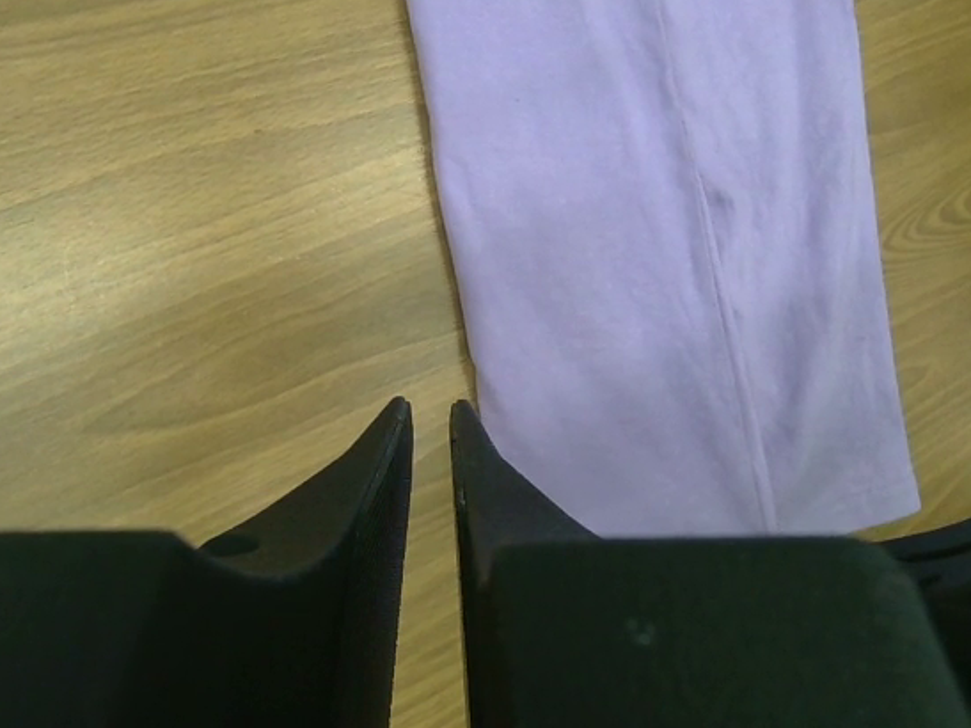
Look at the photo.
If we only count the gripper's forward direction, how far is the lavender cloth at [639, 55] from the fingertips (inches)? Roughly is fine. 8 in
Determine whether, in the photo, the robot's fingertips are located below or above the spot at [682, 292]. below
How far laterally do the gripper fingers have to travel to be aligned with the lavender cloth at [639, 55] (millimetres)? 87 mm right
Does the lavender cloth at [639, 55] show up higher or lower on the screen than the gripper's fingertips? higher
